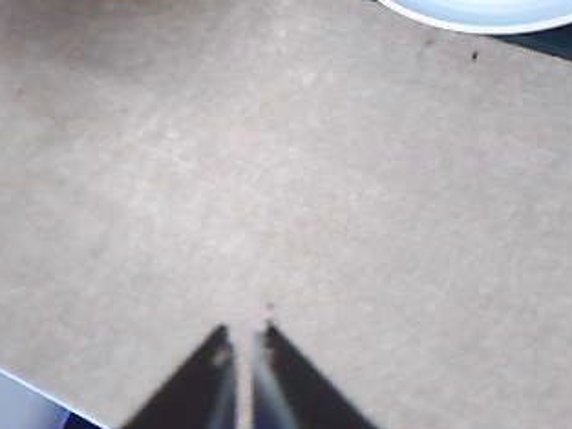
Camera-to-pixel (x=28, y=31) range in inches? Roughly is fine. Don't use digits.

Nineteen inches.

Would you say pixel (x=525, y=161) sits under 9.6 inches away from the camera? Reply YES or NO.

NO.

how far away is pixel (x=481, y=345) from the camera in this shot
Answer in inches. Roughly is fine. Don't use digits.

Sixteen inches.

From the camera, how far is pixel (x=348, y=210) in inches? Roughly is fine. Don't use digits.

Seventeen inches.

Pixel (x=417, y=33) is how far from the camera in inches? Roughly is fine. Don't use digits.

Seventeen inches.

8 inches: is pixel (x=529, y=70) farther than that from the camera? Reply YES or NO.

YES.

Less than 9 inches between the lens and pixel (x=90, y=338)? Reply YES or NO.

NO.

